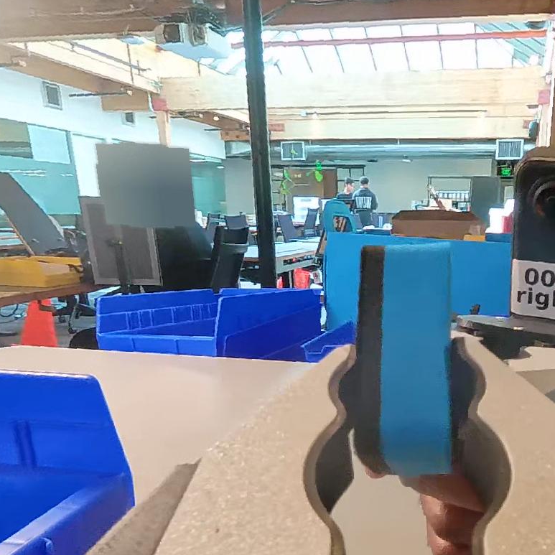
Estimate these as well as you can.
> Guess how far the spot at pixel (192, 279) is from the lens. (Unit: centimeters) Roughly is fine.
252 cm
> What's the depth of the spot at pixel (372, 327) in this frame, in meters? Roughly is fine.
0.13 m
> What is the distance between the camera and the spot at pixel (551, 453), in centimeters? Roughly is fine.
8 cm
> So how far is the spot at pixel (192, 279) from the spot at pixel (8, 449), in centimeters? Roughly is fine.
219 cm
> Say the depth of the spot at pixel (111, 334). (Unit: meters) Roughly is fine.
0.90 m
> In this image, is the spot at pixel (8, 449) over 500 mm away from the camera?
no
